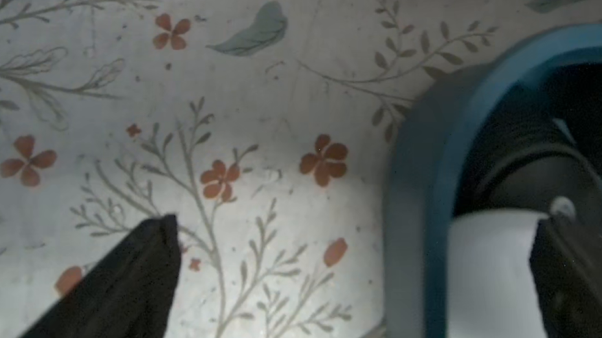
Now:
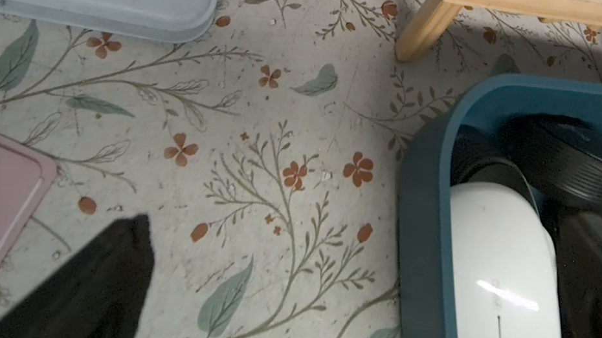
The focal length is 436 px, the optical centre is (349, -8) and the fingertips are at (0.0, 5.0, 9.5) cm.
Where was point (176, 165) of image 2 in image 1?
[22, 185]
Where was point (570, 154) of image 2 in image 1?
out of view
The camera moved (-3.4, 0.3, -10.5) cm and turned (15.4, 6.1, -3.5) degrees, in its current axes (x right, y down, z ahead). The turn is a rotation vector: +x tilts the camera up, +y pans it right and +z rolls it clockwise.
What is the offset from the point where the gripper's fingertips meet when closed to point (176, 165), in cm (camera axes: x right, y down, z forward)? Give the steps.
Same point in image 1: (22, 185)
Lens distortion: small
Without the rotation = (22, 185) rotated by (-15.4, -6.1, 3.5) degrees = (-150, 351)
Disparity in x = -150 − 176 = -326 px
Pixels from centre = -150 − 349 = -499 px
Depth = (focal length × move right − pixels from centre × move ahead) ÷ disparity = (436 × (-3.4) − (-499) × (-10.5)) ÷ (-326) = (-1482.4 − 5239.5) ÷ (-326) = -6721.9 ÷ (-326) = 20.6 cm
Right of the camera ≈ -8.2 cm
Down from the camera ≈ 7.7 cm
Offset = (right, down, depth) − fingertips = (-8.2, 7.7, 20.6) − (0.0, 5.0, 9.5) = (-8.2, 2.7, 11.1) cm
Would closing now pinch that exact spot? no
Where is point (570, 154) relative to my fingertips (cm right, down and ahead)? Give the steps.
Same point in image 1: out of view, so can't triangulate
Depth ≈ 22.9 cm
Right of the camera ≈ 11.6 cm
Down from the camera ≈ 8.0 cm
Offset = (right, down, depth) − fingertips = (11.6, 8.0, 22.9) − (0.0, 5.0, 9.5) = (11.6, 3.0, 13.4) cm
Would closing now pinch that exact spot? no
